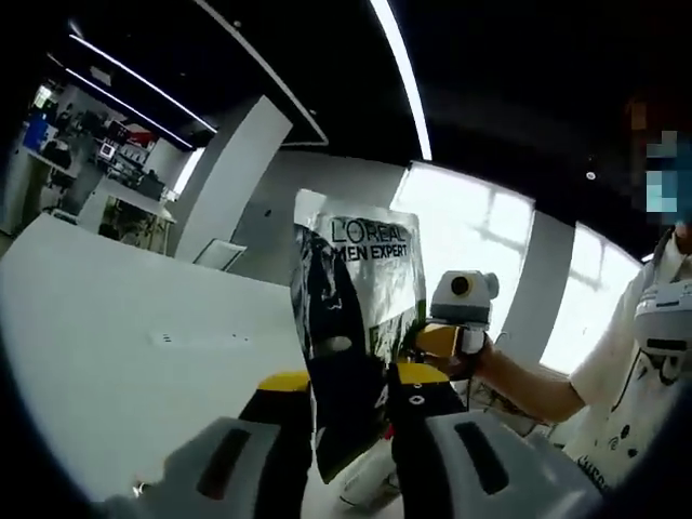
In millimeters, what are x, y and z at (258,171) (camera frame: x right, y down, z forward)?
(-1209, -1150, 2677)

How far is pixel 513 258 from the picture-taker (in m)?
2.110

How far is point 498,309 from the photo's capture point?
6.720 feet

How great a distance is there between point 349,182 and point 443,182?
1254 mm

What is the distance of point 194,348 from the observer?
0.358m

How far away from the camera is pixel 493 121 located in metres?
1.659

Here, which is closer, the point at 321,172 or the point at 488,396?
the point at 488,396

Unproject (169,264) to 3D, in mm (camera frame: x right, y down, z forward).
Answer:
(-704, 21, 679)

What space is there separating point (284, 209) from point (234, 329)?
112.42 inches

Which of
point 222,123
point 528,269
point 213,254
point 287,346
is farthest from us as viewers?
point 222,123

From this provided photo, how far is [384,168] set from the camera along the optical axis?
2.910m

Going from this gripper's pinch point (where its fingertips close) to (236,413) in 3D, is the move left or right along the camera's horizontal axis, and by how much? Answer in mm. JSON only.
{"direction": "left", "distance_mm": 176}

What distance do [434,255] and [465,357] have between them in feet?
7.856

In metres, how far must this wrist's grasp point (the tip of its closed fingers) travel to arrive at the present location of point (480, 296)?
0.195

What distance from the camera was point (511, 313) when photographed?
1.943 m

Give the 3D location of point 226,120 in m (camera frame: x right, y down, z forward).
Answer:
(-1.674, -1.860, 2.321)

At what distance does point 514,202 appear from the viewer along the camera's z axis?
87.52 inches

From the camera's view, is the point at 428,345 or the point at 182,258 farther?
the point at 182,258

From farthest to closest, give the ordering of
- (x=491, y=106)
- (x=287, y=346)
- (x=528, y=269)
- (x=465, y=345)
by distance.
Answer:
(x=528, y=269)
(x=491, y=106)
(x=287, y=346)
(x=465, y=345)

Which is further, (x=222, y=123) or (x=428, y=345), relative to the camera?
(x=222, y=123)

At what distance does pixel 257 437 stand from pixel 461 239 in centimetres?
268.7

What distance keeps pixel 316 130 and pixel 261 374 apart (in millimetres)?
3288

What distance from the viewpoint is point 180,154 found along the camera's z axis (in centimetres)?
396.5

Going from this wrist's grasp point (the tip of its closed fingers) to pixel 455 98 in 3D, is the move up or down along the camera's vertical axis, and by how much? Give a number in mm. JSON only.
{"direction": "up", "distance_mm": 1609}

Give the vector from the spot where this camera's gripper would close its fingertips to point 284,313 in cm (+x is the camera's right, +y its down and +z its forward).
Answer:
(-27.8, 17.8, 79.9)

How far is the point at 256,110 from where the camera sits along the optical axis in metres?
2.218

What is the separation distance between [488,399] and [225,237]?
3.513m
